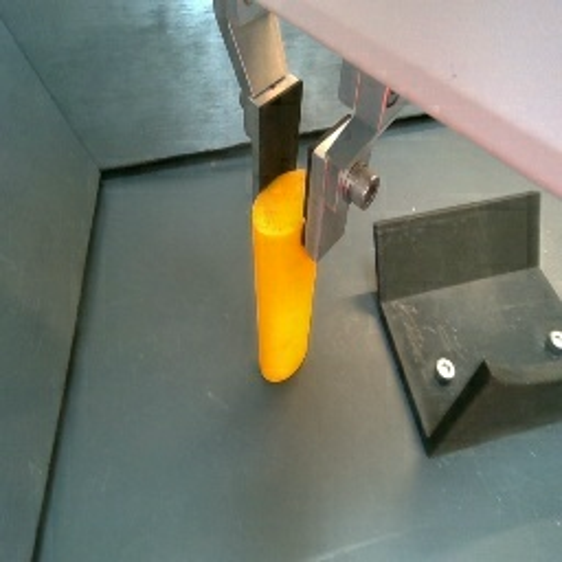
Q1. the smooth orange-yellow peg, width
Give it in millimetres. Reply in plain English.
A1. Maybe 30 mm.

